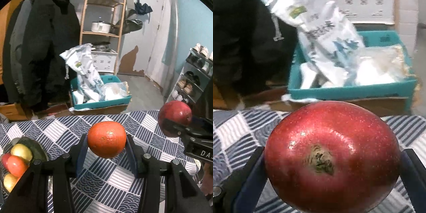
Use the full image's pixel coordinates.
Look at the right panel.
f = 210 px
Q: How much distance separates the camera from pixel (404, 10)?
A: 93.0 centimeters
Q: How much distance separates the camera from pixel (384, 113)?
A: 58.2 centimeters
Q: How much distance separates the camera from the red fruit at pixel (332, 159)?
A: 8.7 centimeters
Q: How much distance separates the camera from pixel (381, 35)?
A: 67.7 centimeters
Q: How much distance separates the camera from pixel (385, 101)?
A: 54.6 centimeters
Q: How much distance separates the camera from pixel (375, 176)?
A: 8.9 centimeters
